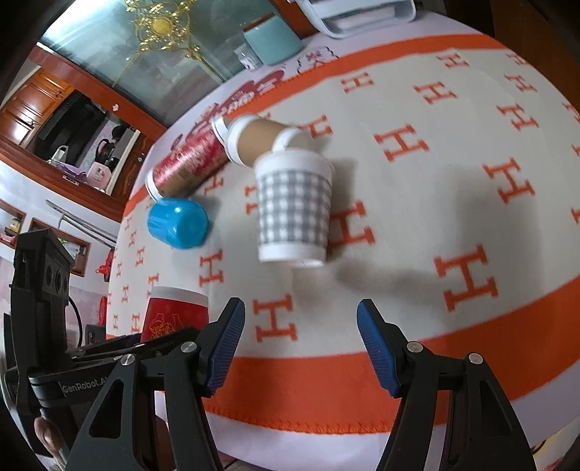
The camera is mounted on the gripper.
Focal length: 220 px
From this vantage point, how far off is point (285,217)? Measure in millimetres.
Answer: 162
Work out how far point (277,412) is from the grey-checked paper cup located at (293,214). Measure in millimetres.
Answer: 184
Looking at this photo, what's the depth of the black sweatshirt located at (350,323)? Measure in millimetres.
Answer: no black sweatshirt visible
